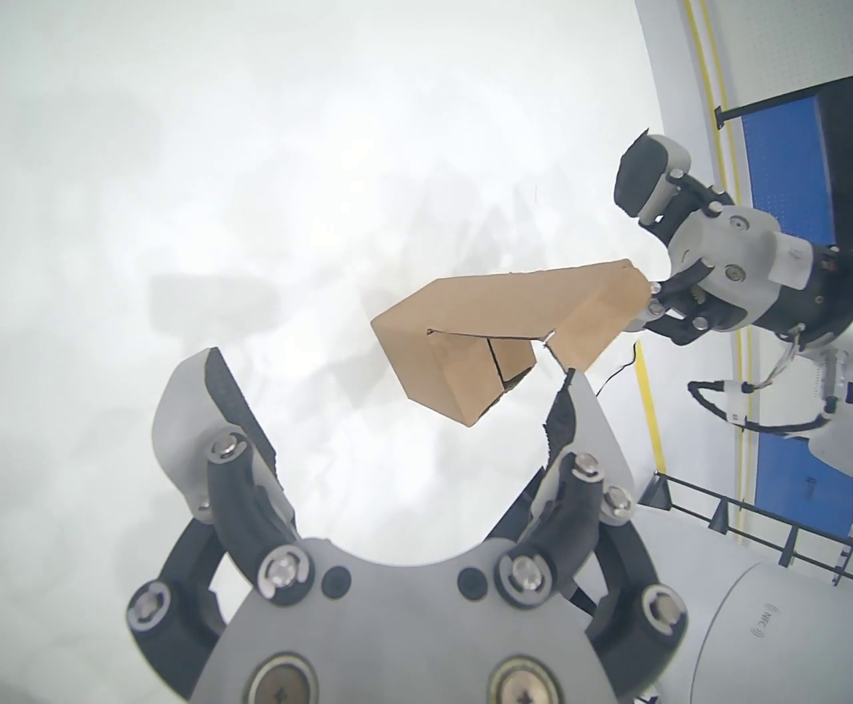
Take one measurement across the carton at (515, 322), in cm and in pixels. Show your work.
Real span ~ 17.3 cm
Opposite edges: (399, 380), (632, 264)
Span in the image = sqrt((632 - 399)**2 + (380 - 264)**2) = 260 px
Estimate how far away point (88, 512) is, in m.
0.18
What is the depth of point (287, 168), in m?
0.21
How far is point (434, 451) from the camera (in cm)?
31.6
